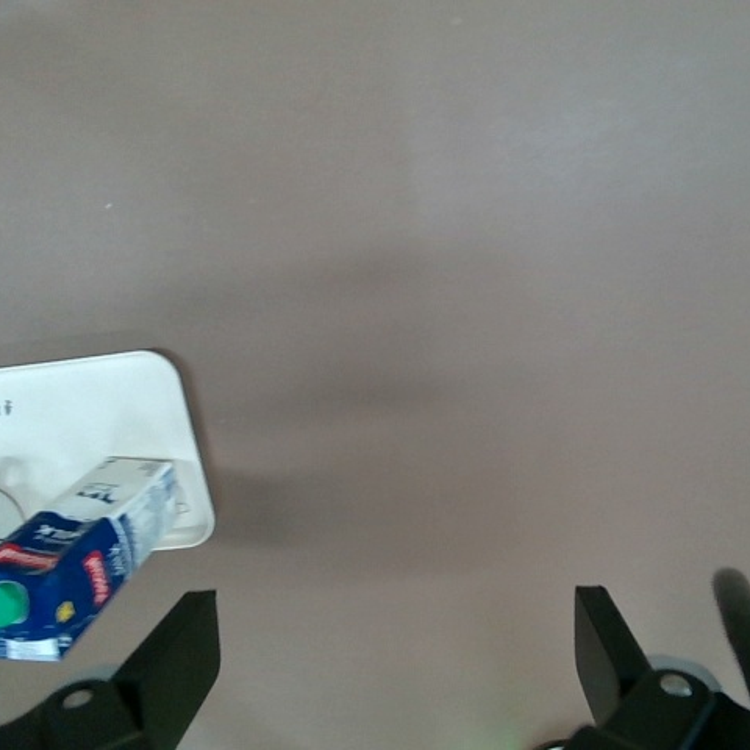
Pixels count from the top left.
Lateral shift needed to align the end effector with the green cap, in m? Roughly is fine. left by 0.31
on the wrist cam picture how far up or down is the green cap from where the fingers aim
(in m) Roughly is fine. down by 0.14
